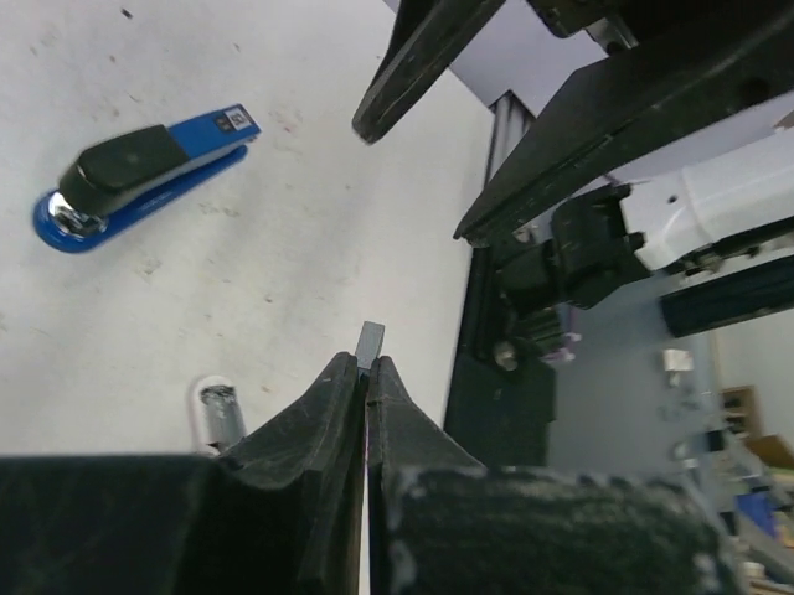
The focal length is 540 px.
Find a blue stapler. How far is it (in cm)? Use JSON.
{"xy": [129, 174], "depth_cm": 26.3}
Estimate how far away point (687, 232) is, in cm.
40.3
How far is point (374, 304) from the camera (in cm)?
42.9
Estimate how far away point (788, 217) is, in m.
0.390
